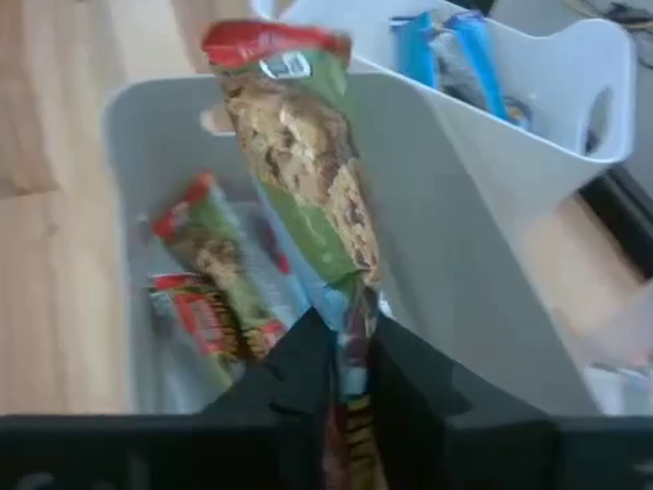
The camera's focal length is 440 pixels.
From the wrist cam's point of view, where is the granola bar near <301, 164> relative to the gripper's aim, horizontally and vertically?
1.1 centimetres left / 3.9 centimetres up
